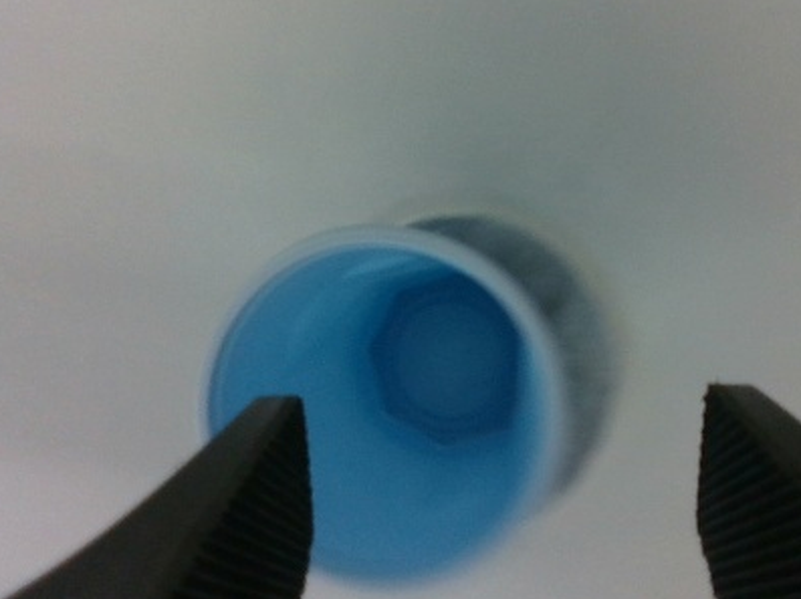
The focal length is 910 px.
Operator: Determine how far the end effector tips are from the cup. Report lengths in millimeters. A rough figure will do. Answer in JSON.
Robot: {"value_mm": 132}
